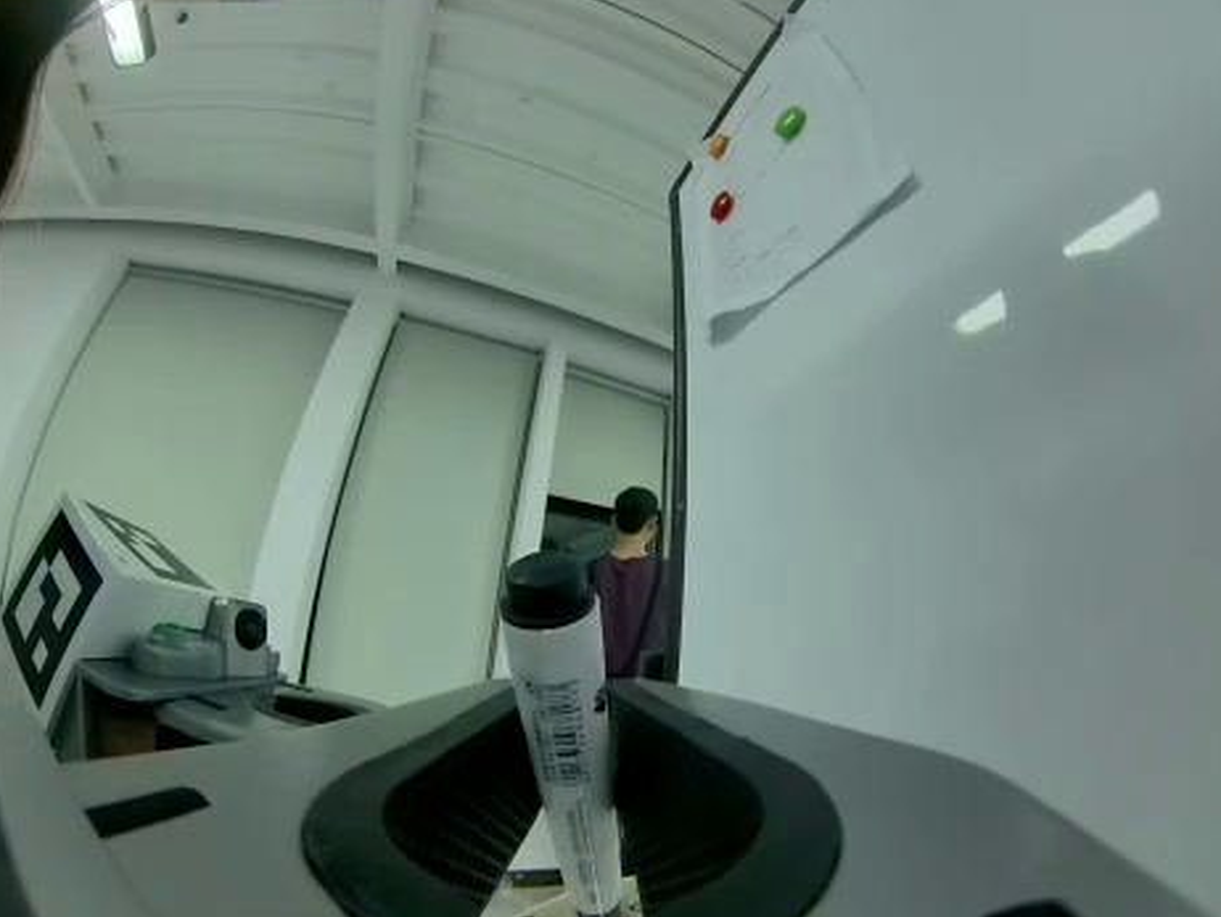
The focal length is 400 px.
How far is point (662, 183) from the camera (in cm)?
132.0
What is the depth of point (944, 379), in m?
0.125
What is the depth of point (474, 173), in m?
1.328
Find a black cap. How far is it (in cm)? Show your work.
Position in the image: (551, 593)
Opposite edges: (503, 590), (590, 590)
Apparent size = 590 - 503 = 87 px
Real size: about 1.6 cm
Distance from the camera = focal length * real size / apparent size = 400 * 1.6 / 87 = 7.4 cm
